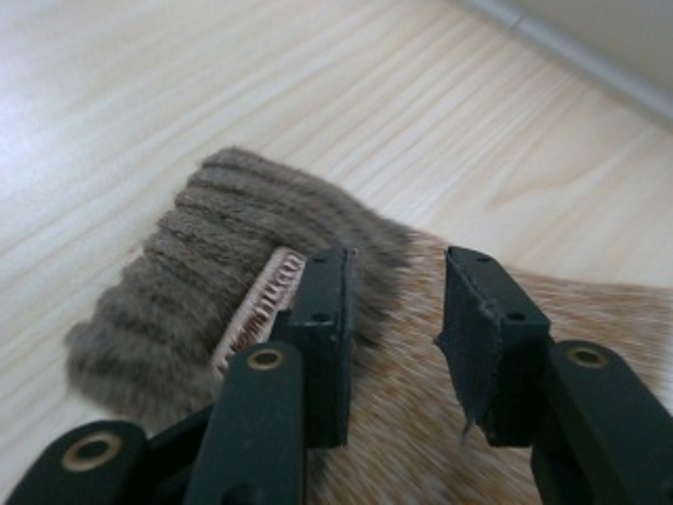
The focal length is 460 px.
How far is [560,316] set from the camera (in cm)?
15.0

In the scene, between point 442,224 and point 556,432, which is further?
point 442,224

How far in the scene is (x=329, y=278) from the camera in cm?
8.9

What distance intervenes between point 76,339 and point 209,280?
46 millimetres

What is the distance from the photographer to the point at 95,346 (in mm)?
135

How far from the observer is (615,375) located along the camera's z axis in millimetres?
64

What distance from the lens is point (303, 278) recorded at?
0.297 ft

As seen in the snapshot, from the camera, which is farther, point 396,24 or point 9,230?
point 396,24

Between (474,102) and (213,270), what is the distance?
142 millimetres

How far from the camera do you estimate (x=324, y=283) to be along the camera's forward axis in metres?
0.088

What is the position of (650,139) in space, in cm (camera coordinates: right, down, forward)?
(14.6, -5.2, 20.2)

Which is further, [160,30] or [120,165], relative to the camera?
[160,30]

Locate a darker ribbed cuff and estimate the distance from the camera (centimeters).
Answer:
[221, 253], 14.7 centimeters

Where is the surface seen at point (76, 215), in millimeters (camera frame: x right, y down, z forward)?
(-95, -13, 171)

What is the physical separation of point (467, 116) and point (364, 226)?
8.1 centimetres

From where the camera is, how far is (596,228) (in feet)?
0.584

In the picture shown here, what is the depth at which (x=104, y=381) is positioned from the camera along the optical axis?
0.129 m

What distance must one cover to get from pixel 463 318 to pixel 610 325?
95 mm
